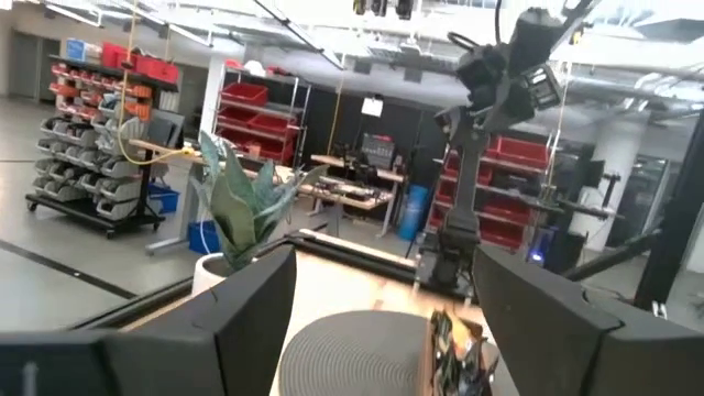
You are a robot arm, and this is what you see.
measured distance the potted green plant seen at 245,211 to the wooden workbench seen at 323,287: 29.5 centimeters
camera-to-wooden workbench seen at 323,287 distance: 65.3 centimeters
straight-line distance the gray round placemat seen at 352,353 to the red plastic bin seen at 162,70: 284.4 centimeters
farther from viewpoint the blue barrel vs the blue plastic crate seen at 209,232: The blue barrel
